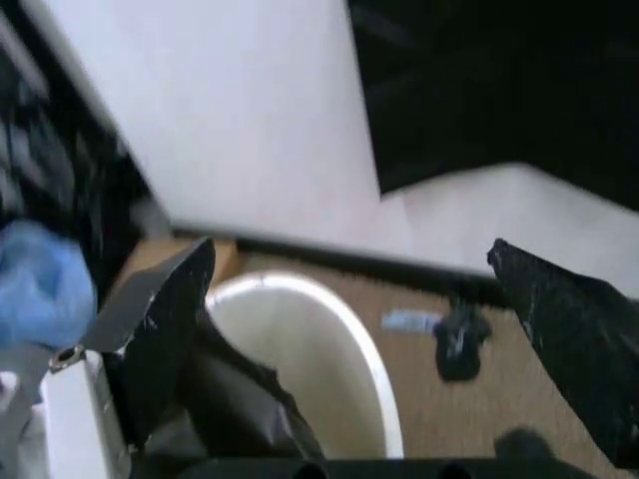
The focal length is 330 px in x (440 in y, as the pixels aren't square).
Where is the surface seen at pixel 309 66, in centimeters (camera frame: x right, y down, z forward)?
(-0.7, -17.9, 44.0)

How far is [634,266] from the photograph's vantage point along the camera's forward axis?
394 millimetres

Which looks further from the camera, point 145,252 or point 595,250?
point 145,252

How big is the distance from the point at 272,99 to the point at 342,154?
126 mm

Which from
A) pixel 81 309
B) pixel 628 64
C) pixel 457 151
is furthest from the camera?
pixel 81 309

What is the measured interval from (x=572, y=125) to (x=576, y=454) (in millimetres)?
291

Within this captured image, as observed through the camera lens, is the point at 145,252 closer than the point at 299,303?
No

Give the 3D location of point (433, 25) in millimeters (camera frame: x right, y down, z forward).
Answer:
(119, -161, 320)

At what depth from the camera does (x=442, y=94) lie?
1.166 ft

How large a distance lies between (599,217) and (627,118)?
0.128 meters

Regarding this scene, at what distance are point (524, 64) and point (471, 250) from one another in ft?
0.753

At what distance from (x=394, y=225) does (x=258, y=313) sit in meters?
0.287

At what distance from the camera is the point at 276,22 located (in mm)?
427

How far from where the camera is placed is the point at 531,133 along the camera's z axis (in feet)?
1.137

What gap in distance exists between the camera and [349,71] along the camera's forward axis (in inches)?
16.52

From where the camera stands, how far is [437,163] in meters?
0.401

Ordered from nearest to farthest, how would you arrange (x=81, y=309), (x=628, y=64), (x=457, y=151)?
(x=628, y=64), (x=457, y=151), (x=81, y=309)

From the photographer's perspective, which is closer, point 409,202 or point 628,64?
point 628,64

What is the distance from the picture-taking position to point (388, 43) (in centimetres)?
33.8

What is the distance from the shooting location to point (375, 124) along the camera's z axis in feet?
1.266

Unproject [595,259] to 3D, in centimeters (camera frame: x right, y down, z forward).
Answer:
(36.2, 1.7, 41.1)

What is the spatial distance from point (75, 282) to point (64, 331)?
72 mm

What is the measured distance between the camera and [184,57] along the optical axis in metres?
0.525
